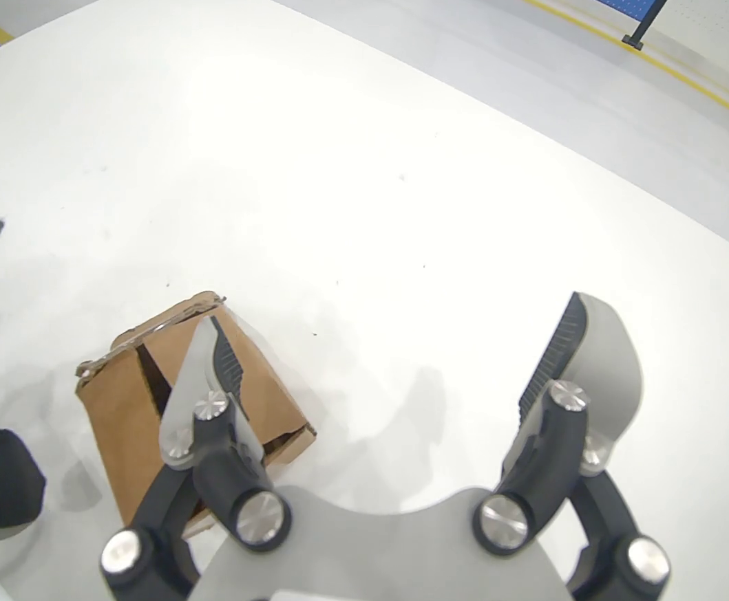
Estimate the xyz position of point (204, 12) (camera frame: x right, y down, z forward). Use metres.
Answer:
(-0.220, -0.399, 0.430)

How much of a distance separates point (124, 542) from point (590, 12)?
10.906 ft

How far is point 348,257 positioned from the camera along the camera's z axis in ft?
0.927

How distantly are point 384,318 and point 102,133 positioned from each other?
337mm

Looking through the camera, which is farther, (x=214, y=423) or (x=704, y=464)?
(x=704, y=464)

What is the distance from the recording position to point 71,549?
178 millimetres

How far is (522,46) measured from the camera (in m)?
1.804

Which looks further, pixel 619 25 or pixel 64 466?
pixel 619 25

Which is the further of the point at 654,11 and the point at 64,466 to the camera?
the point at 654,11

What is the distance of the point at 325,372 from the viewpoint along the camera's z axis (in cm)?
23.8

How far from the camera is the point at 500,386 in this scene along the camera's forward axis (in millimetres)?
247

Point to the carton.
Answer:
(120, 423)

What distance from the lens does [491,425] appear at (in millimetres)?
234

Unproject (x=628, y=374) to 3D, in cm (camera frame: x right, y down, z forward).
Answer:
(6.0, 1.7, 7.0)

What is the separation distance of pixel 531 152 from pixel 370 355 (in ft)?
1.023

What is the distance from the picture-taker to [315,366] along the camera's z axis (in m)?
0.240

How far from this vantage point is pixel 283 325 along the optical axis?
0.822ft

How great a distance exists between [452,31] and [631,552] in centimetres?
239.1
